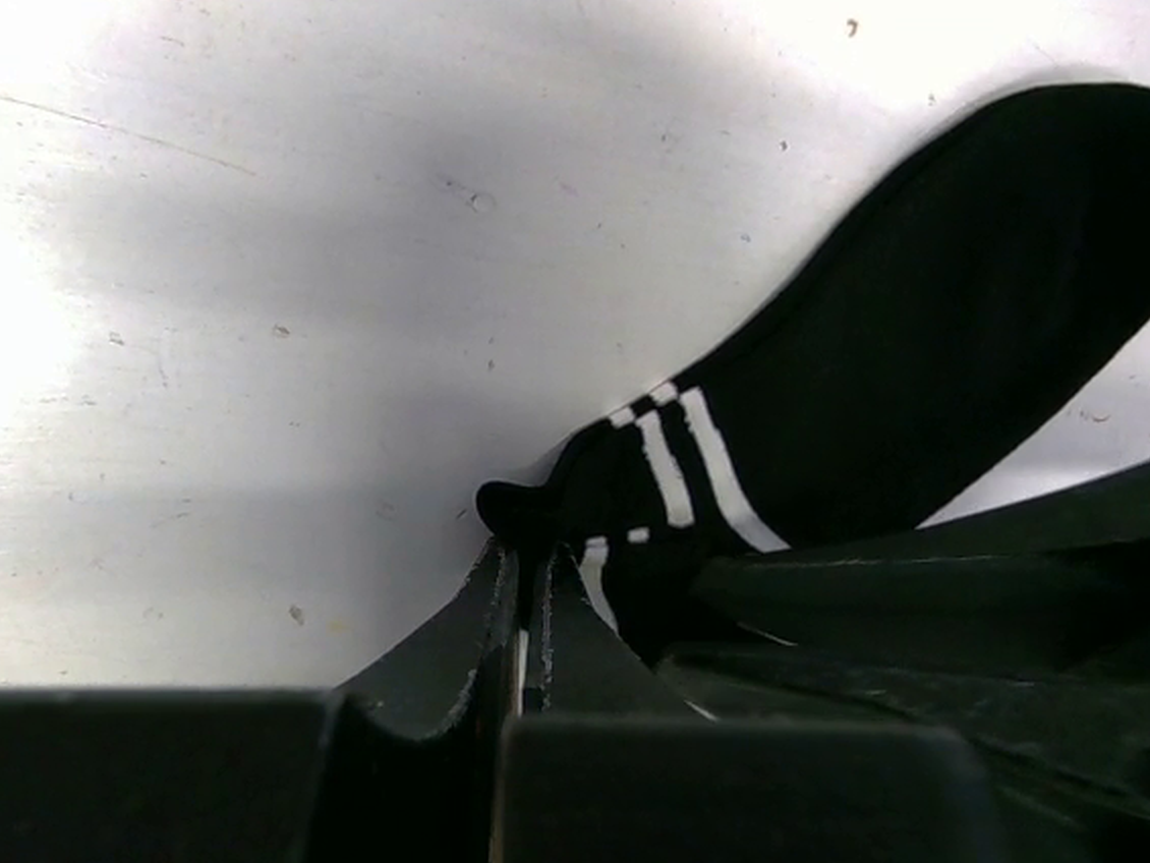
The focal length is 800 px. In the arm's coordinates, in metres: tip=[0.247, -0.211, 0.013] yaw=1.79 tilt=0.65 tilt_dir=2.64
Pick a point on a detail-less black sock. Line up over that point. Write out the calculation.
Detail-less black sock: at (1024, 243)
Spot straight below the gripper: (523, 545)
Offset right in the image: about 0.117 m
Offset up in the image: about 0.052 m
Image right, in the arm's axes = (cos(yaw), sin(yaw)) = (cos(1.79), sin(1.79)) = (-0.217, 0.976)
Image up, in the arm's axes = (-sin(yaw), cos(yaw)) = (-0.976, -0.217)
Move = offset right * image right + offset up * image up = 0.117 * (-0.217, 0.976) + 0.052 * (-0.976, -0.217) = (-0.076, 0.103) m
Goal = tip + move = (0.247, -0.211) + (-0.076, 0.103) = (0.171, -0.108) m
Distance to move = sqrt((-0.076)^2 + 0.103^2) = 0.128 m
Already lined up (within 0.02 m)? 0.128 >= 0.02, so no
